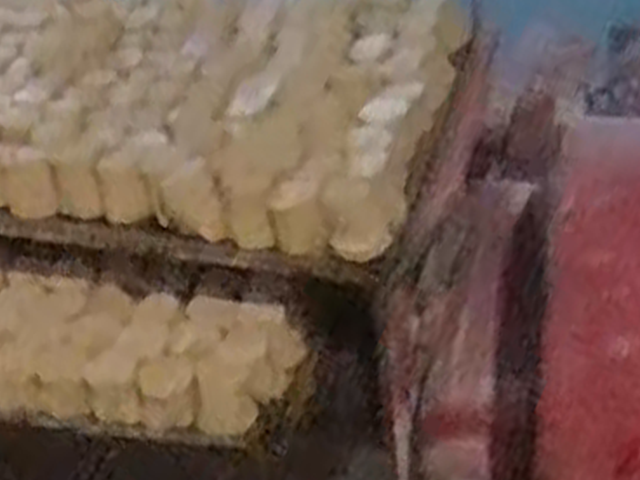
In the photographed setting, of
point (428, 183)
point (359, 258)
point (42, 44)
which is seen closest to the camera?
point (359, 258)

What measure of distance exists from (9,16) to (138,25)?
0.367 ft

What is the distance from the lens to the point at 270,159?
809 mm

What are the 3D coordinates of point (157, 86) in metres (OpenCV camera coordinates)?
(-0.120, -0.114, 0.923)

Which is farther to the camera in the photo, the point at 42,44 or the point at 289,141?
the point at 42,44

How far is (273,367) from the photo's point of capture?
2.633ft

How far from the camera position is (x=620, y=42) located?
1343 mm

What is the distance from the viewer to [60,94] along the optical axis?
90.7cm

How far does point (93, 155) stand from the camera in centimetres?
80.9

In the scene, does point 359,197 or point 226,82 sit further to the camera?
point 226,82

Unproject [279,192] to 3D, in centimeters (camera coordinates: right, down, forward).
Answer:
(-2.5, -3.0, 78.1)

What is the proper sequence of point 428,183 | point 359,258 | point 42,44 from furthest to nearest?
point 42,44 > point 428,183 > point 359,258

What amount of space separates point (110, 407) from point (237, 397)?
0.260 ft

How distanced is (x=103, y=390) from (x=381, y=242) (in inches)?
7.59

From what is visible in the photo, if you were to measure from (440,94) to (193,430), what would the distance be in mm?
302

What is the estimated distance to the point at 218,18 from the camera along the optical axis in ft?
3.334

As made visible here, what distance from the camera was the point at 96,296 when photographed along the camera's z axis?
832 mm

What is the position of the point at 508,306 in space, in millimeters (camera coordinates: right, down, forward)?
(121, 43, 815)

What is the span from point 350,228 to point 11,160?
23.1 cm

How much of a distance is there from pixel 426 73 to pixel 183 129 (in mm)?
181

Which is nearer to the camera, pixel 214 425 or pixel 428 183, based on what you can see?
pixel 214 425

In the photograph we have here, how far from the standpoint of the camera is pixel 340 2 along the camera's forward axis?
0.958m

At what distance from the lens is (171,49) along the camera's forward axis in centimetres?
97.8
